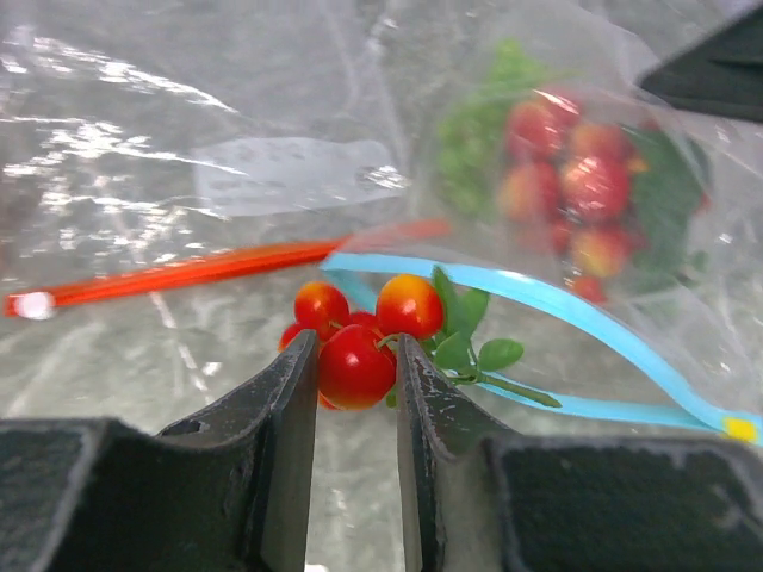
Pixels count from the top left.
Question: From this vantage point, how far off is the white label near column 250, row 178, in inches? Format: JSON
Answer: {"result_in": 12.5}

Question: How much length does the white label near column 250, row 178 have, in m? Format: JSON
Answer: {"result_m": 0.135}

